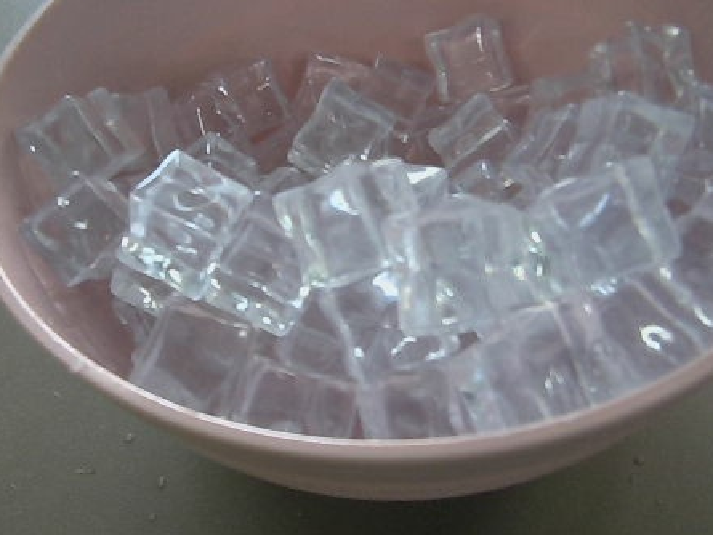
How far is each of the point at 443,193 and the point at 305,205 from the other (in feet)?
0.107

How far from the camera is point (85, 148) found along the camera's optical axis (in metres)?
0.200

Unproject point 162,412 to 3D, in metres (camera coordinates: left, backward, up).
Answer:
(0.032, -0.121, -0.024)

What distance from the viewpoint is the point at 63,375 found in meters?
0.241

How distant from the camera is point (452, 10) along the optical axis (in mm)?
245

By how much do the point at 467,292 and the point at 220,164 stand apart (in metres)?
0.096

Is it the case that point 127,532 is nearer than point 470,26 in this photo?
Yes

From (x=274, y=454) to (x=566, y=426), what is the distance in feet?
0.149

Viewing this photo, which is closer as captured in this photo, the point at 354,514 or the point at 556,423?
the point at 556,423

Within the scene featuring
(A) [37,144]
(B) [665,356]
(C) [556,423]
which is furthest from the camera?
(A) [37,144]

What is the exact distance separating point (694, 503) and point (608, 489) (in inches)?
0.86

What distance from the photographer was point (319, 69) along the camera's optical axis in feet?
0.809

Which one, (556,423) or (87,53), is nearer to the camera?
(556,423)

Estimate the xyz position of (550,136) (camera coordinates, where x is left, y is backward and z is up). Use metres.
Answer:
(-0.051, -0.201, 0.035)

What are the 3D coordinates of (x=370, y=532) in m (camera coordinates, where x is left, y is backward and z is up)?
(-0.004, -0.205, -0.072)

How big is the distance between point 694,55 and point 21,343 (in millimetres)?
224

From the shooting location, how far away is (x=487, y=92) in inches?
9.39

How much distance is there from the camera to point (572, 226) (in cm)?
16.6

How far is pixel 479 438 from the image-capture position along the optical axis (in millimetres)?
117

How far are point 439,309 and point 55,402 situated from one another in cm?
14.2

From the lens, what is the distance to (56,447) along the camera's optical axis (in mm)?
225

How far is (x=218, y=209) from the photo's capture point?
0.180m

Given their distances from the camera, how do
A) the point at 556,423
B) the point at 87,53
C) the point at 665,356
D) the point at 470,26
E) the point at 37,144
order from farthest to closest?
1. the point at 470,26
2. the point at 87,53
3. the point at 37,144
4. the point at 665,356
5. the point at 556,423
